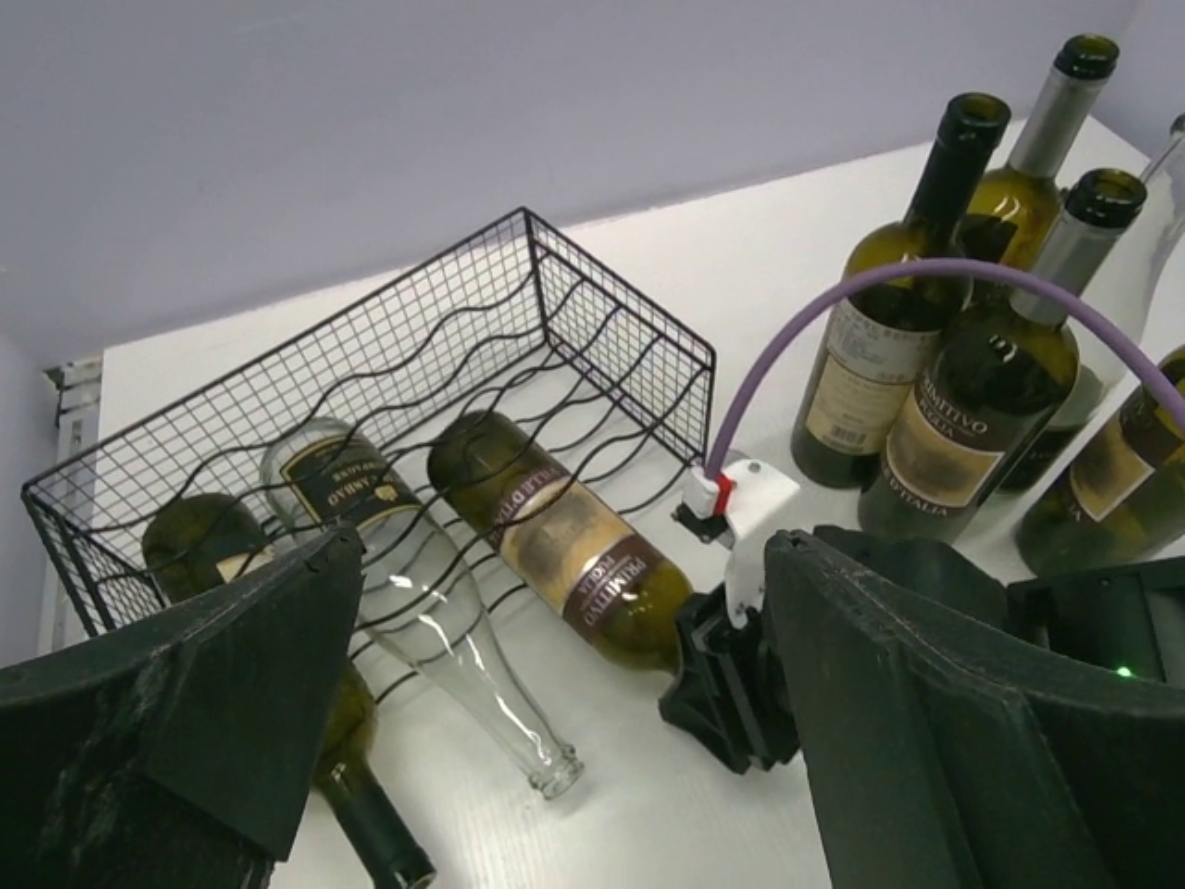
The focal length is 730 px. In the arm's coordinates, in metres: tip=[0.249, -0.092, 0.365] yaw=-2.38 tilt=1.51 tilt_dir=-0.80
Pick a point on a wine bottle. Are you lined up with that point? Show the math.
Wine bottle: at (595, 569)
Spot straight below the gripper: (601, 834)
Gap right in the image ≈ -0.002 m
Gap up in the image ≈ 0.132 m
Image right, in the arm's axes = (cos(yaw), sin(yaw)) = (cos(-2.38), sin(-2.38)) = (-0.724, -0.690)
Image up, in the arm's axes = (-sin(yaw), cos(yaw)) = (0.690, -0.724)
Move = gap right × image right + gap up × image up = -0.002 × (-0.724, -0.690) + 0.132 × (0.690, -0.724) = (0.093, -0.094) m
Goal = tip + move = (0.249, -0.092) + (0.093, -0.094) = (0.342, -0.186) m
Length of the move = √(0.093² + (-0.094)²) = 0.132 m
Lined up (within 0.02 m)? 0.132 ≥ 0.02, so no
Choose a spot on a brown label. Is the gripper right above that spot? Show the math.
Brown label: at (339, 480)
Spot straight below the gripper: (601, 834)
Gap right in the image ≈ -0.169 m
Gap up in the image ≈ 0.195 m
Image right, in the arm's axes = (cos(yaw), sin(yaw)) = (cos(-2.38), sin(-2.38)) = (-0.724, -0.690)
Image up, in the arm's axes = (-sin(yaw), cos(yaw)) = (0.690, -0.724)
Move = gap right × image right + gap up × image up = -0.169 × (-0.724, -0.690) + 0.195 × (0.690, -0.724) = (0.257, -0.025) m
Goal = tip + move = (0.249, -0.092) + (0.257, -0.025) = (0.506, -0.117) m
Length of the move = √(0.257² + (-0.025)²) = 0.258 m
Lined up (within 0.02 m)? 0.258 ≥ 0.02, so no
